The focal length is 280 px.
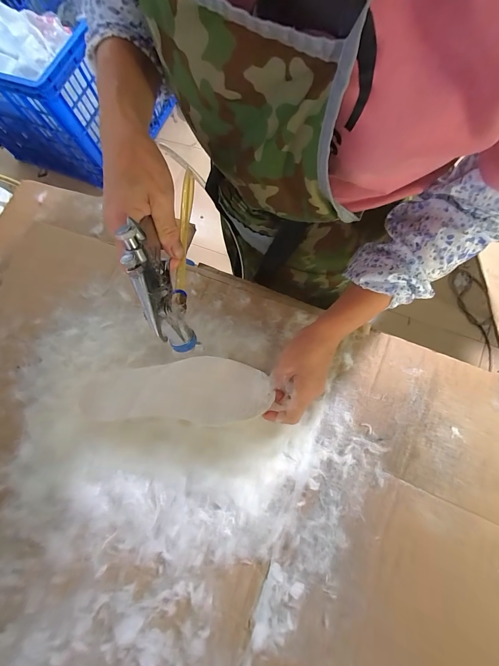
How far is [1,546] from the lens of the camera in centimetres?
34.4

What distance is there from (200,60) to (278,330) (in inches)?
11.75

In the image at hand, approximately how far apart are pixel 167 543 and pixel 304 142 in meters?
0.422

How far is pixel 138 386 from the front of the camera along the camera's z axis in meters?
0.385

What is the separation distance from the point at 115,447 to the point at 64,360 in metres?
0.149

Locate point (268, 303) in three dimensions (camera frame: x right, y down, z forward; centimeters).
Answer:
(2.8, -4.4, 42.5)

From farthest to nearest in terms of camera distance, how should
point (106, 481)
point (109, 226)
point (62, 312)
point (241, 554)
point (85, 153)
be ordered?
point (85, 153) → point (62, 312) → point (106, 481) → point (241, 554) → point (109, 226)

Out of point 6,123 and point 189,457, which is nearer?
point 189,457

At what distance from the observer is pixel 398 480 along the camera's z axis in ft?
1.257

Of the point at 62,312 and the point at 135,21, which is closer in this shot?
the point at 135,21

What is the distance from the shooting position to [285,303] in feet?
1.391

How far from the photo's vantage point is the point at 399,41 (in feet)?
0.449

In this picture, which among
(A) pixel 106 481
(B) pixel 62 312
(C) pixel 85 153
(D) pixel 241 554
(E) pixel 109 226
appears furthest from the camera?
(C) pixel 85 153

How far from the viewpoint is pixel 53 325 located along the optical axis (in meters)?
0.433

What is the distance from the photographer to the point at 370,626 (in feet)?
1.146

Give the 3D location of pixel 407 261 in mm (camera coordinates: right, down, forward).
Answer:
(164, -74, 294)

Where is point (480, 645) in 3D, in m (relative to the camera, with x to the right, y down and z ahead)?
(0.270, 0.365, 0.333)

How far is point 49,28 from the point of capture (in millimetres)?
1145

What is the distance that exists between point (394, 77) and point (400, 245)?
174mm

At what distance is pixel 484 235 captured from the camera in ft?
0.888

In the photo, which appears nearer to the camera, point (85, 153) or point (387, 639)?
point (387, 639)

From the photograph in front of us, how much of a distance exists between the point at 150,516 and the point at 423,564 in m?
0.350

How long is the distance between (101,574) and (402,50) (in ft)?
1.685
